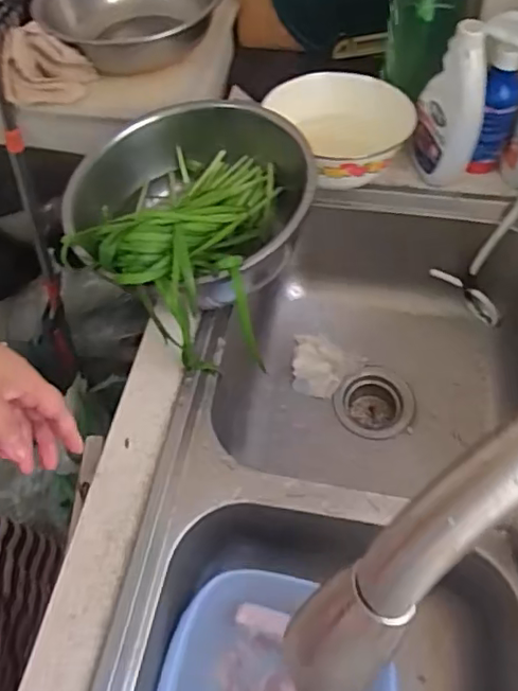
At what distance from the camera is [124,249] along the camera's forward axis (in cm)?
59.4

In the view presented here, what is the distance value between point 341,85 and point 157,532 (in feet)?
2.047

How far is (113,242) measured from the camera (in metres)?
0.595

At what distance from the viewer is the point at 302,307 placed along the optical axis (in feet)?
3.088

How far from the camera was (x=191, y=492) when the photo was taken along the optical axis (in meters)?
0.623

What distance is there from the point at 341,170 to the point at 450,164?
172 millimetres

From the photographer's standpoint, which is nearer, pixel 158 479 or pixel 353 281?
pixel 158 479

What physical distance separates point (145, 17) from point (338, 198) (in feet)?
1.599

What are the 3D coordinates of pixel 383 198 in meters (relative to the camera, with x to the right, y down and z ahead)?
(0.169, -0.201, 0.803)

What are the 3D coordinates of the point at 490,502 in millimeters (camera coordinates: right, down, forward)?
(86, 57, 235)

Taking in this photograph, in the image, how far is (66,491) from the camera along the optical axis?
1.284m

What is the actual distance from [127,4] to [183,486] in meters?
0.796

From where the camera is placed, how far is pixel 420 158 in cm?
80.1

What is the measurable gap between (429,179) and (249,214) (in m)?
0.276

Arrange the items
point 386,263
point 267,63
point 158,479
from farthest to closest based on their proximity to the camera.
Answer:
point 267,63
point 386,263
point 158,479

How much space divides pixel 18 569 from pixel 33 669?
343mm

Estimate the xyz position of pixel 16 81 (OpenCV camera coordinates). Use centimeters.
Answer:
(-34.2, -37.4, 81.5)

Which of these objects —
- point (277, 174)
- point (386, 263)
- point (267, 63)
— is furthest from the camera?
point (267, 63)

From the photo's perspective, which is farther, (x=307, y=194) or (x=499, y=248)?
(x=499, y=248)

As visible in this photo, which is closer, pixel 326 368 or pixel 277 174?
pixel 277 174

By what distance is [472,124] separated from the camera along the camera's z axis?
75.7 cm

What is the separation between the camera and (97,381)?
1.392m

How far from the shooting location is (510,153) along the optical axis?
795 millimetres
